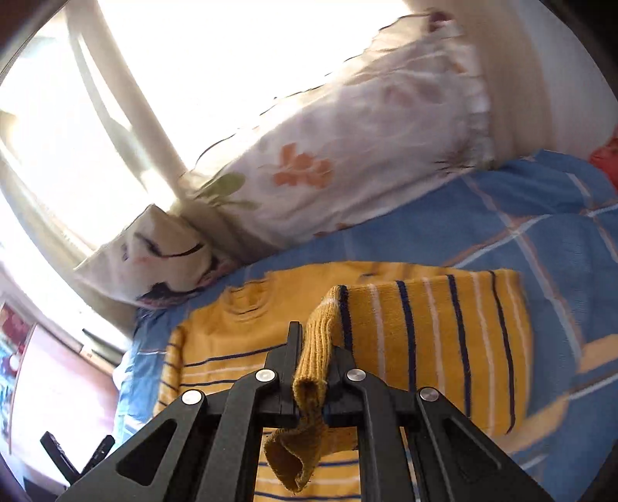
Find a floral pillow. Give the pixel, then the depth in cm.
(347, 162), 29 centimetres
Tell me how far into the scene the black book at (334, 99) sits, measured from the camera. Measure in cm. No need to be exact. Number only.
Can't see any black book
